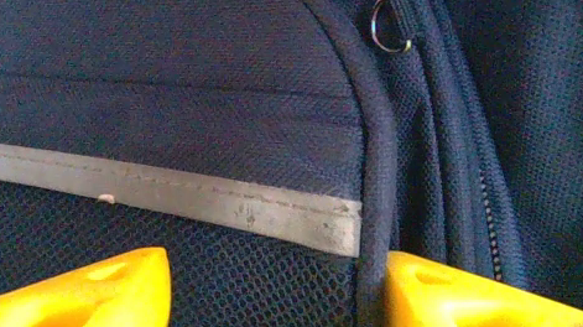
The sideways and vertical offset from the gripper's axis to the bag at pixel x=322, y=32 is 1.1 centimetres right and 4.0 centimetres up.
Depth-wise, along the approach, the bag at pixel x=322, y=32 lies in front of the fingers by 2.4 centimetres.
